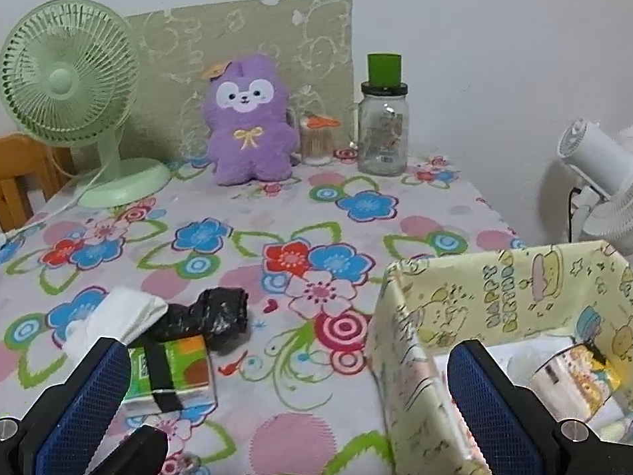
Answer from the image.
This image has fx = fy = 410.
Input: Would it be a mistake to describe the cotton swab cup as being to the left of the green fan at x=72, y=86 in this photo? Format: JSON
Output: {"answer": "yes"}
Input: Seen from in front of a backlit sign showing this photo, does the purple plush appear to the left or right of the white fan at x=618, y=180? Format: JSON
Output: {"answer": "left"}
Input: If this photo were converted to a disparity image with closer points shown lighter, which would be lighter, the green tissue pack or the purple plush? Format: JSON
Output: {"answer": "the green tissue pack"}
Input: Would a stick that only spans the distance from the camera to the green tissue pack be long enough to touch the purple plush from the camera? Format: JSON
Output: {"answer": "no"}
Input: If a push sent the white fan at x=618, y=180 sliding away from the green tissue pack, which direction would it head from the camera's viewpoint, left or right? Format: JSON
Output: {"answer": "right"}
